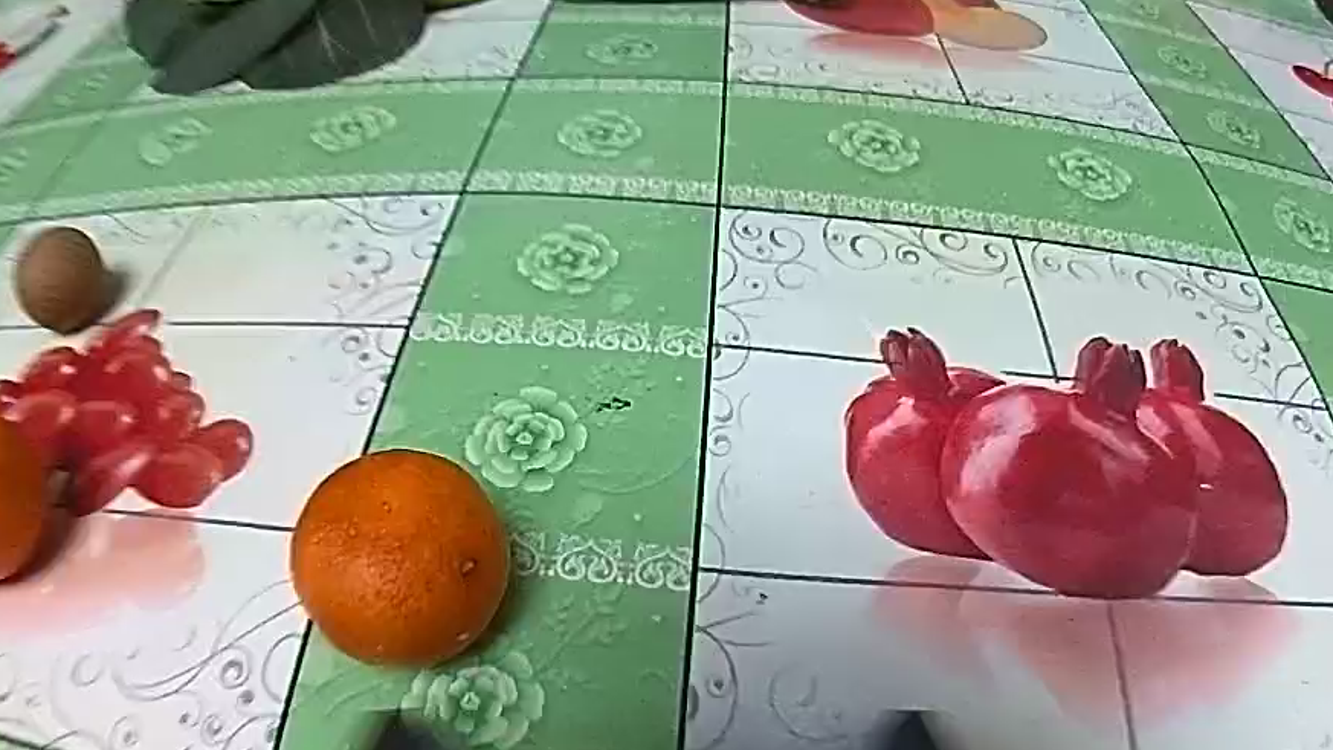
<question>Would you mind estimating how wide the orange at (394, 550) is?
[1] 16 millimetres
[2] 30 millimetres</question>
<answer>2</answer>
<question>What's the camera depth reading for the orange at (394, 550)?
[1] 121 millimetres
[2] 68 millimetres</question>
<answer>1</answer>
